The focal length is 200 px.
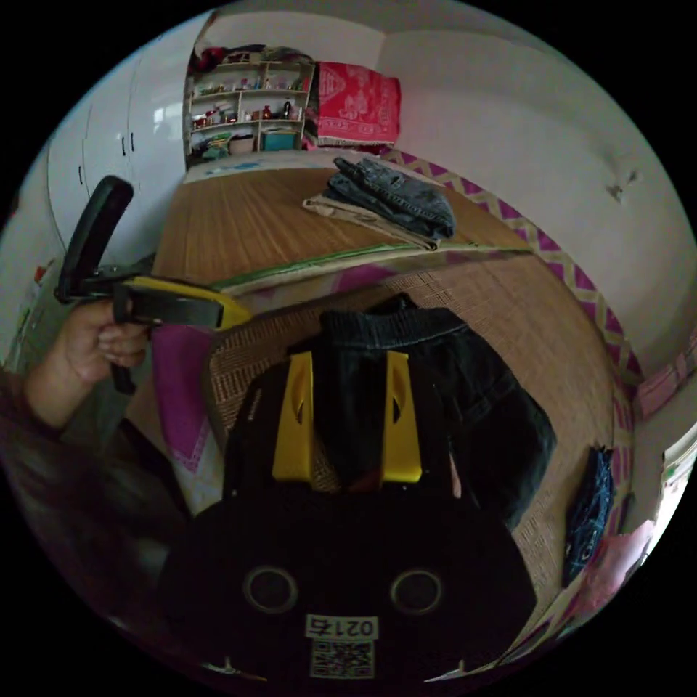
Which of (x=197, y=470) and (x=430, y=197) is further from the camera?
(x=430, y=197)

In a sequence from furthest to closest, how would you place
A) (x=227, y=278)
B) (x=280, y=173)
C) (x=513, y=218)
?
(x=513, y=218), (x=280, y=173), (x=227, y=278)

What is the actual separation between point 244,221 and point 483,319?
650 millimetres

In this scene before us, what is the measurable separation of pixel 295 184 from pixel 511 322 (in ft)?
2.888

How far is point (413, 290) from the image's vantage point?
40.3 cm

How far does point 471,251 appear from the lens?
61.2 centimetres

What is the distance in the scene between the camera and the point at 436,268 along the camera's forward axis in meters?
0.476

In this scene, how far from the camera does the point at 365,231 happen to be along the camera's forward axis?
48.5cm

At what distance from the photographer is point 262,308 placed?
32.2 cm

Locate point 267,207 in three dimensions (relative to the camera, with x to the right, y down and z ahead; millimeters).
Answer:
(-246, -435, 492)

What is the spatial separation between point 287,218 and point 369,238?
0.226 metres

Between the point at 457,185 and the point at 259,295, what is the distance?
6.675ft

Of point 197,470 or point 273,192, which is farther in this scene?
point 273,192

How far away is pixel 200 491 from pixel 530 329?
0.804 metres

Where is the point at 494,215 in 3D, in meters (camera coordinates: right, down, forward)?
(1.186, -1.146, 1.222)

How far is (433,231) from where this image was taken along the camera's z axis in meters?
0.479

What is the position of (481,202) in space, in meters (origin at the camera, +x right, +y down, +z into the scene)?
(1.102, -1.282, 1.247)

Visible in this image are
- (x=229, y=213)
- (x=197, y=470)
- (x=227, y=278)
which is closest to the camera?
(x=197, y=470)

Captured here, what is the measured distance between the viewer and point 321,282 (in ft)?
1.248

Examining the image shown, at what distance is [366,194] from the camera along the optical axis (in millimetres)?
481

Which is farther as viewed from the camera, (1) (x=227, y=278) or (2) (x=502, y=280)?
(2) (x=502, y=280)

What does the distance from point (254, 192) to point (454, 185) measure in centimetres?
176.4

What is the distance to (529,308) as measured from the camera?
0.520 meters
